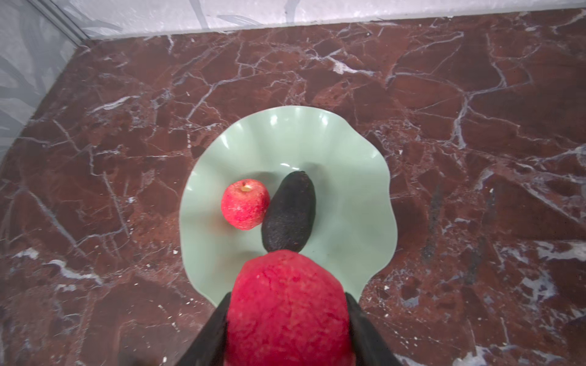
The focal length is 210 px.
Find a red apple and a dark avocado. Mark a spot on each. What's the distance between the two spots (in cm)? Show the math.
Red apple: at (245, 199), depth ≈ 23.0 cm
Dark avocado: at (287, 223), depth ≈ 21.1 cm
Gap in the image plane ≈ 5.2 cm
Depth gap = 23.0 − 21.1 = 1.9 cm
Straight-line distance = √(gap in the image plane² + depth gap²) = √(5.2² + 1.9²) = 5.5 cm
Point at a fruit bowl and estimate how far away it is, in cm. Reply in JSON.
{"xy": [283, 140], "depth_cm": 27.0}
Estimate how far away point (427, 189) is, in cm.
24.9
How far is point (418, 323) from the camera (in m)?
0.21
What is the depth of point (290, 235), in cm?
21.1
